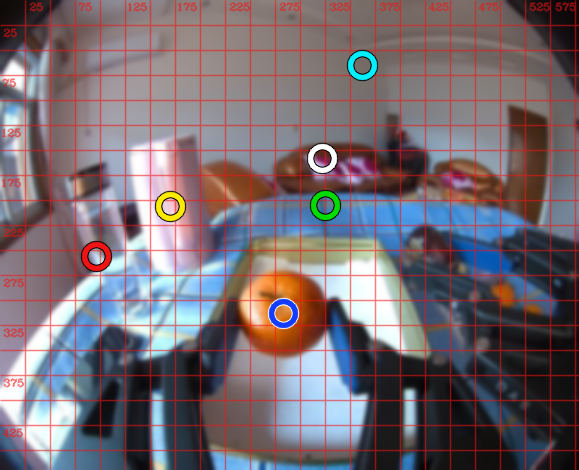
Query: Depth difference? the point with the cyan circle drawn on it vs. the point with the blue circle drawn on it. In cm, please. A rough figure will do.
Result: 271
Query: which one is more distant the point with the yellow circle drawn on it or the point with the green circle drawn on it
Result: point with the green circle drawn on it
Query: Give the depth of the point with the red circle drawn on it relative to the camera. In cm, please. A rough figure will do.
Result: 21
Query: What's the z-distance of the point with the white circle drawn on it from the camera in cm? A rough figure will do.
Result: 247
